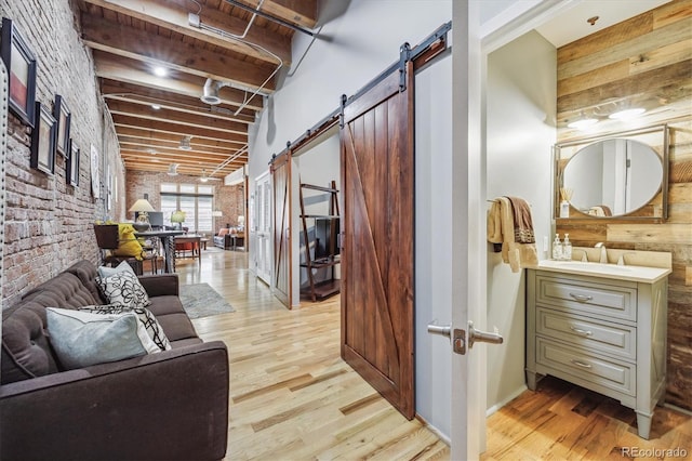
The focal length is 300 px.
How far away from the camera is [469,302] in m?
0.71

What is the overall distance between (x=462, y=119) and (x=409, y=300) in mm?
1354

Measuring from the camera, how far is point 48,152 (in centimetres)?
198

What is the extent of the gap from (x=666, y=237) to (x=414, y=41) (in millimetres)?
2167

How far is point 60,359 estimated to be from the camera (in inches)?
47.8

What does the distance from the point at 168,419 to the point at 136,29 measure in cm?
431

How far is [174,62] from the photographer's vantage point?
3822 millimetres

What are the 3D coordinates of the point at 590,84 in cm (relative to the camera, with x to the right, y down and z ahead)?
(193, -115, 238)

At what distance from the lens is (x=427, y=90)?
1759mm

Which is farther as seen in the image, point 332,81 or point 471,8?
point 332,81

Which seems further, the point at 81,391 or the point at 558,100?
the point at 558,100

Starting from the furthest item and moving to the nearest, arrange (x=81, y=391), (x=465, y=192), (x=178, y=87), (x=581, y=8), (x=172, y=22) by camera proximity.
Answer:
(x=178, y=87), (x=172, y=22), (x=581, y=8), (x=81, y=391), (x=465, y=192)

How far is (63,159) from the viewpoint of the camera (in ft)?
8.10

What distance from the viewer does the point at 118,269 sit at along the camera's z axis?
2641mm

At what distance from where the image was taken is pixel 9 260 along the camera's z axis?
147 centimetres

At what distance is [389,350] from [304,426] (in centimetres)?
70

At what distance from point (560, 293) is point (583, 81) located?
1.72 meters

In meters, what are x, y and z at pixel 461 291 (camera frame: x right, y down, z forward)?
(0.27, 0.14, 0.71)

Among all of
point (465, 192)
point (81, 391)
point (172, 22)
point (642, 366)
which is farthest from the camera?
point (172, 22)

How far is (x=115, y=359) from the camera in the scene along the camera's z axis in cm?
119

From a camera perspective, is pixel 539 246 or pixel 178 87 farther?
pixel 178 87

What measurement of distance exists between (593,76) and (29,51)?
12.3 feet

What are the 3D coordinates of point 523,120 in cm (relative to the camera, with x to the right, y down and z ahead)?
(129, -79, 218)
